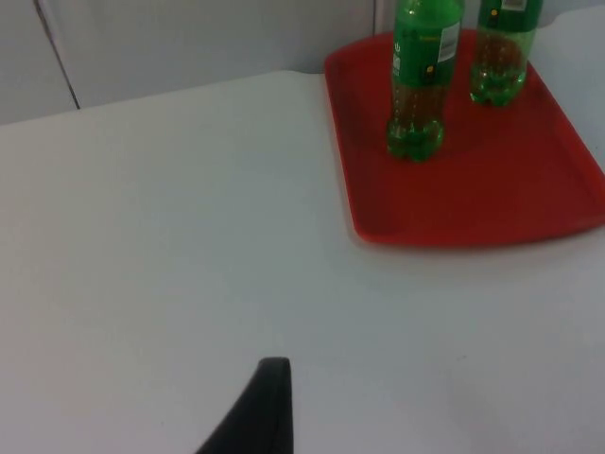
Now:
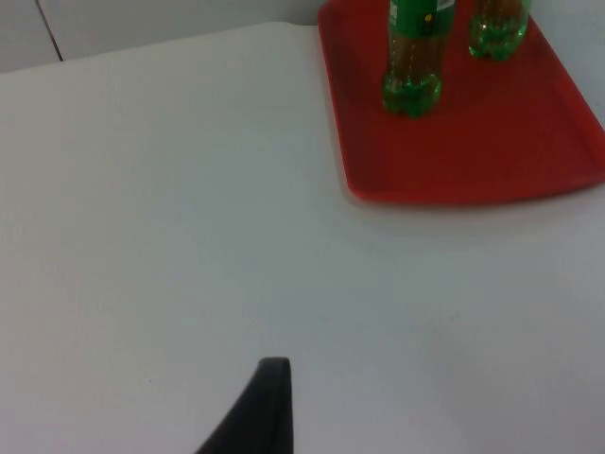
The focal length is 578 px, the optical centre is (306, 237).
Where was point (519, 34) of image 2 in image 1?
[519, 81]
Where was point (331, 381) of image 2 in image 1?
[339, 424]
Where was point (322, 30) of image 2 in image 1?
[329, 79]
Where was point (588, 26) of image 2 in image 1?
[586, 72]
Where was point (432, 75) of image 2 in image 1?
[434, 121]
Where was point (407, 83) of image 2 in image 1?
[411, 130]
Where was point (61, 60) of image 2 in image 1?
[77, 107]
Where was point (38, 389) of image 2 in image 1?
[51, 431]
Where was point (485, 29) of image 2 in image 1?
[485, 77]
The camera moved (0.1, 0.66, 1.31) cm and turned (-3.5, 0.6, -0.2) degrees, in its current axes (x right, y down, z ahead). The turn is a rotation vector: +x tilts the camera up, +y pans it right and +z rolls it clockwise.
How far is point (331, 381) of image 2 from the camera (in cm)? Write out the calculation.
Same point in image 1: (339, 424)
Lens distortion: small
Without the rotation = (339, 424) rotated by (3.5, -0.6, 0.2) degrees = (332, 386)
Parallax in y = 386 - 381 = 5 px, too small to triangulate
Depth ≈ 42.6 cm
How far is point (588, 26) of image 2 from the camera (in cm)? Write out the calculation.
Same point in image 1: (586, 72)
Lens distortion: small
Without the rotation = (586, 72) rotated by (3.5, -0.6, 0.2) degrees = (585, 35)
Parallax in y = 35 - 26 = 9 px, too small to triangulate
Depth ≈ 71.7 cm
